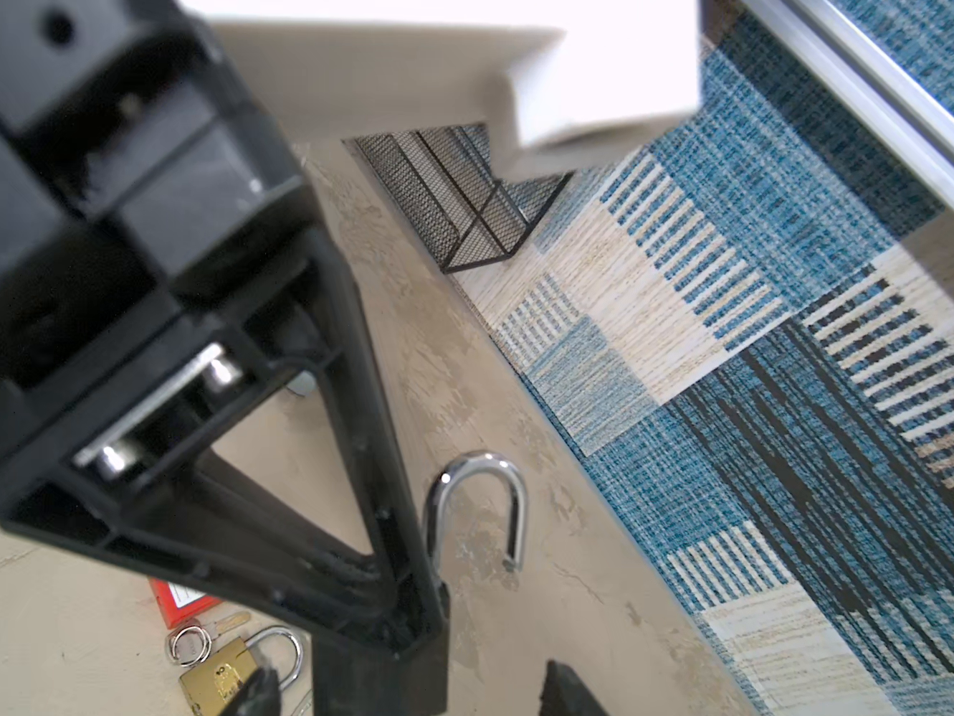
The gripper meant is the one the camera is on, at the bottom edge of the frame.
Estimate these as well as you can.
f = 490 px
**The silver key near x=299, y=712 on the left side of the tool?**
Yes.

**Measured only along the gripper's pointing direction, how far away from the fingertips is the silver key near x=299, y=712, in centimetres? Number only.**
14.4

